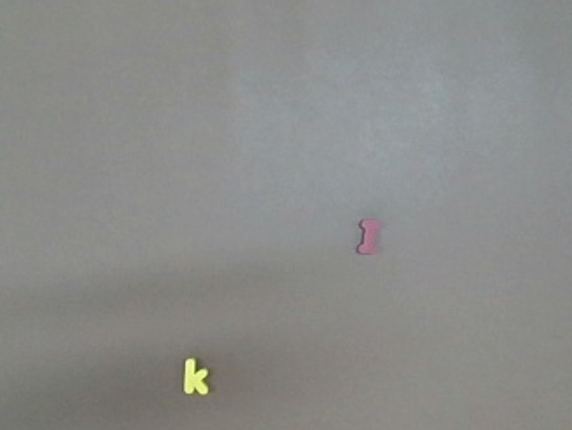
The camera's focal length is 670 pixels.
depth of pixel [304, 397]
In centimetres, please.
about 64.0 cm
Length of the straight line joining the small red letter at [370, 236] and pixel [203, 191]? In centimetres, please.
about 16.2 cm
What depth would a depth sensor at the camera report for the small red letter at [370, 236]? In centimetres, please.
about 63.3 cm
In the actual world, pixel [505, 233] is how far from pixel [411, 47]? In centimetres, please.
about 19.6 cm
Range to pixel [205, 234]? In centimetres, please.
about 63.4 cm
